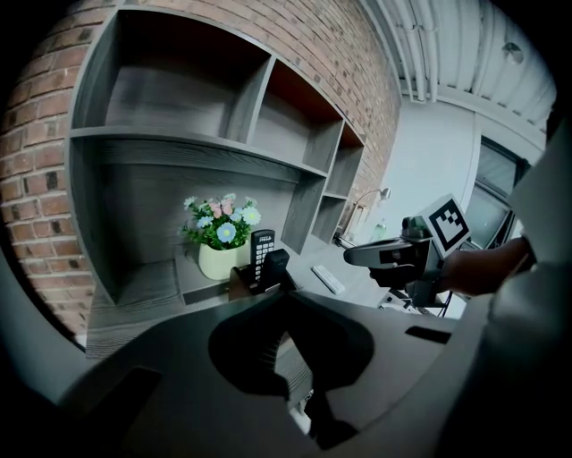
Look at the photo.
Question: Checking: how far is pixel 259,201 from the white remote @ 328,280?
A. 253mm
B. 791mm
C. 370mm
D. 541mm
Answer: C

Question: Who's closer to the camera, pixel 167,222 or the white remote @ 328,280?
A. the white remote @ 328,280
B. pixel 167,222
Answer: B

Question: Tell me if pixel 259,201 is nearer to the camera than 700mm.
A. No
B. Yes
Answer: B

